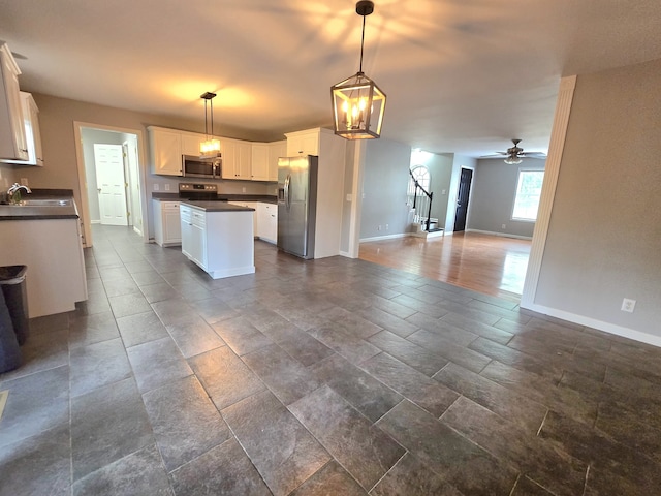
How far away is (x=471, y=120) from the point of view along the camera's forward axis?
4.74m

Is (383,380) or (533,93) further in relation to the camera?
(533,93)

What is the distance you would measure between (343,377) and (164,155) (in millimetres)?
5362

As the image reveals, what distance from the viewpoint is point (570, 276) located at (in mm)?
3033

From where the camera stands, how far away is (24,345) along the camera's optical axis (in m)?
2.17

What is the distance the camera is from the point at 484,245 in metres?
7.47

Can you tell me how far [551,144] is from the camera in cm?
300

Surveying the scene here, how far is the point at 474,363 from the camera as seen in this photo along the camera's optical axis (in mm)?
2230

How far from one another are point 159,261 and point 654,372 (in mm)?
5622

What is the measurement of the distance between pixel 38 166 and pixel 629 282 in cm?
768

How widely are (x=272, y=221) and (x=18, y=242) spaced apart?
399 centimetres

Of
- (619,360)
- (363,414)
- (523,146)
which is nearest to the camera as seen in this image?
(363,414)

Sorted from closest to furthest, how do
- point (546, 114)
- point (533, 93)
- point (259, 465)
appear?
point (259, 465)
point (533, 93)
point (546, 114)

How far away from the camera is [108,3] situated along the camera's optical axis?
2.05m

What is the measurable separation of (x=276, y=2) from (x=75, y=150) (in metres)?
4.73

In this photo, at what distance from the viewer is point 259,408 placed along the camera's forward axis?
5.52ft

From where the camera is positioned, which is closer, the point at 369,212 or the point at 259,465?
the point at 259,465

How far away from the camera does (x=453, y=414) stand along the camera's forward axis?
170cm

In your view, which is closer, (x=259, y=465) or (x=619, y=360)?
(x=259, y=465)

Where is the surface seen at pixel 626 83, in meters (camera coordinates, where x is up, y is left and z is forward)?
(1.46, -2.63, 2.58)

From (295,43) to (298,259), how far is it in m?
3.23

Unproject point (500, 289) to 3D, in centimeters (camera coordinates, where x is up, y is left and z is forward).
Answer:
(-58, -234, 399)

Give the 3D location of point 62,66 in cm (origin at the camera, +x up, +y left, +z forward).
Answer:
(204, 301, 326)
